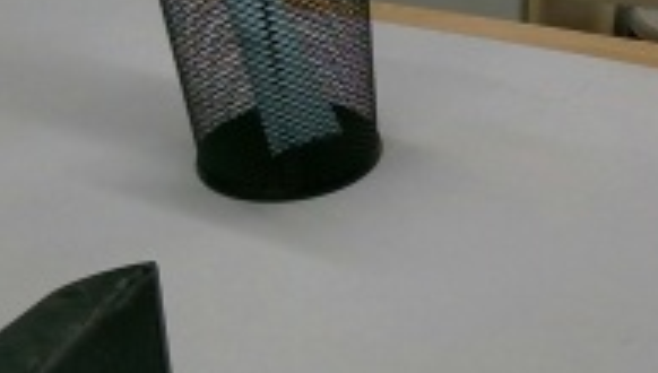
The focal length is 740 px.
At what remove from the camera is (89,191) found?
334mm

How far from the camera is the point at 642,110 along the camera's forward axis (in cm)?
35.0

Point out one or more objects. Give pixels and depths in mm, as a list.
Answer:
- cup [273, 49]: 280 mm

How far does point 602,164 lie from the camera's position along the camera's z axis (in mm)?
310

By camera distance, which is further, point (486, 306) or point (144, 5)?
point (144, 5)

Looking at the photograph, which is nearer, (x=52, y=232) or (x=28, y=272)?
(x=28, y=272)

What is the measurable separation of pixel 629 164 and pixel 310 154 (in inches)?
5.39

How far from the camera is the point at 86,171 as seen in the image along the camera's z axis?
351 millimetres

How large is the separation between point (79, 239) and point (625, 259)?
20.8cm

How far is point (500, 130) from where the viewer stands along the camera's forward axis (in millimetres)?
347

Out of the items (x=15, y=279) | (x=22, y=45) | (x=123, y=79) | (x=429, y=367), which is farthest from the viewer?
(x=22, y=45)

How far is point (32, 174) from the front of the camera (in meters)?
0.354

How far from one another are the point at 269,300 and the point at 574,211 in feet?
0.403

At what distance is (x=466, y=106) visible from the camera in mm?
372

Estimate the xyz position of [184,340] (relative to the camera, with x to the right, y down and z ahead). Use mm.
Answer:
(-45, 50, 243)

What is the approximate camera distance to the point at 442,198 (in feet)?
0.986

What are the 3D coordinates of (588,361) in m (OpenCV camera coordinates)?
(0.078, 0.053, 0.211)

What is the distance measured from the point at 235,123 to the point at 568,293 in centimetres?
14.3
